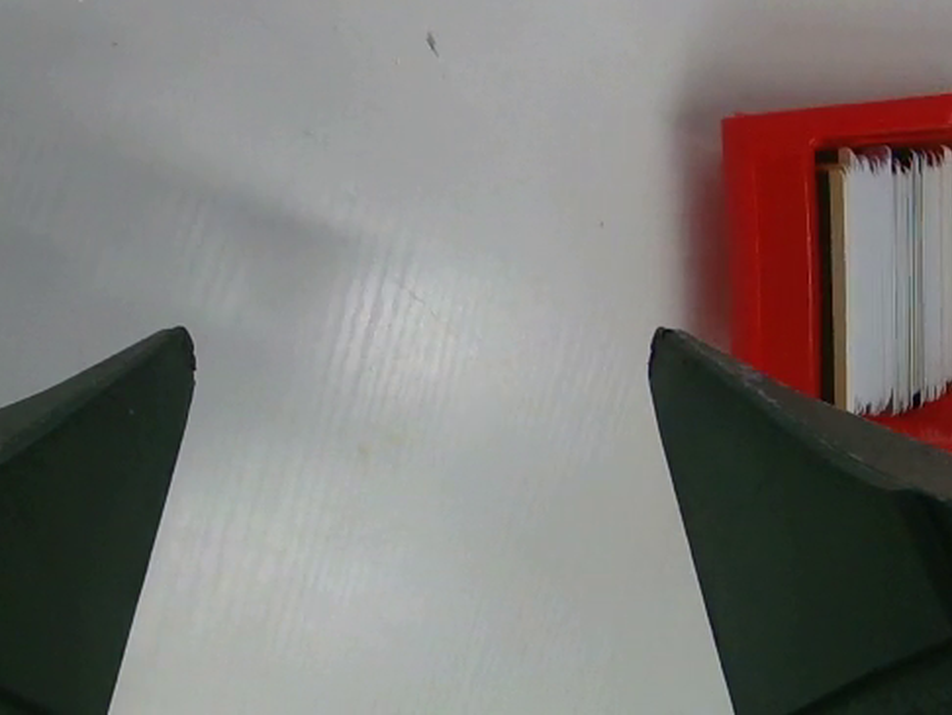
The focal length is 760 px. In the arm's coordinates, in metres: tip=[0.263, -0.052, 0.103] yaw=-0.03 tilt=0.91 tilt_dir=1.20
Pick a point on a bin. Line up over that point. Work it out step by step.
Bin: at (770, 247)
Spot straight below the gripper: (292, 310)
Offset right in the picture ≈ 0.154 m
Offset up in the picture ≈ 0.020 m
Picture right, in the arm's axes = (cos(yaw), sin(yaw)) = (cos(-0.03), sin(-0.03)) = (1.000, -0.030)
Picture up, in the arm's axes = (-sin(yaw), cos(yaw)) = (0.030, 1.000)
Move = offset right × picture right + offset up × picture up = 0.154 × (1.000, -0.030) + 0.020 × (0.030, 1.000) = (0.155, 0.015) m
New position = tip + move = (0.263, -0.052) + (0.155, 0.015) = (0.418, -0.037) m
Length of the move = √(0.155² + 0.015²) = 0.156 m
Lined up already (within 0.02 m)? 0.156 ≥ 0.02, so no
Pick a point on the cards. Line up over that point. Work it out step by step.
Cards: at (907, 277)
Spot straight below the gripper: (292, 310)
Offset right in the picture ≈ 0.195 m
Offset up in the picture ≈ 0.010 m
Picture right, in the arm's axes = (cos(yaw), sin(yaw)) = (cos(-0.03), sin(-0.03)) = (1.000, -0.030)
Picture up, in the arm's axes = (-sin(yaw), cos(yaw)) = (0.030, 1.000)
Move = offset right × picture right + offset up × picture up = 0.195 × (1.000, -0.030) + 0.010 × (0.030, 1.000) = (0.195, 0.004) m
New position = tip + move = (0.263, -0.052) + (0.195, 0.004) = (0.458, -0.048) m
Length of the move = √(0.195² + 0.004²) = 0.195 m
Lined up already (within 0.02 m)? 0.195 ≥ 0.02, so no
